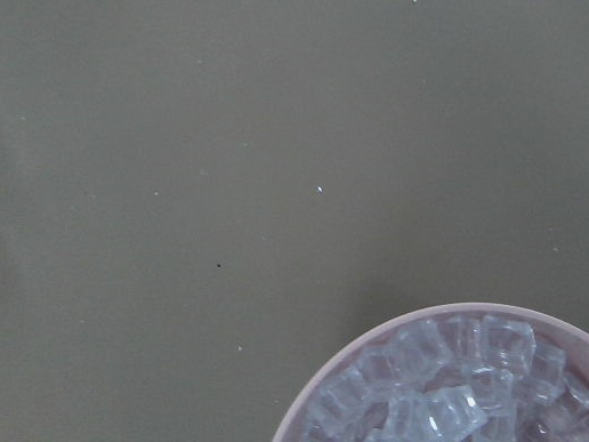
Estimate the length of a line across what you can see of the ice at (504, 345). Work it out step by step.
True size ≈ 2.8 cm
Edges: (480, 341), (533, 351)
Apparent size = sqrt((533 - 480)^2 + (351 - 341)^2) = 54 px
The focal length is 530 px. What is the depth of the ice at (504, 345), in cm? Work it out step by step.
Distance = focal length * true size / apparent size = 530 * 2.8 / 54 = 27.5 cm
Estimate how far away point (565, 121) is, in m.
0.359
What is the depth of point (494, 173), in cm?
35.3
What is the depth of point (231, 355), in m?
0.334
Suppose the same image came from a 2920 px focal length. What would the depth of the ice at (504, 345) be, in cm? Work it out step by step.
Distance = focal length * true size / apparent size = 2920 * 2.8 / 54 = 151.4 cm
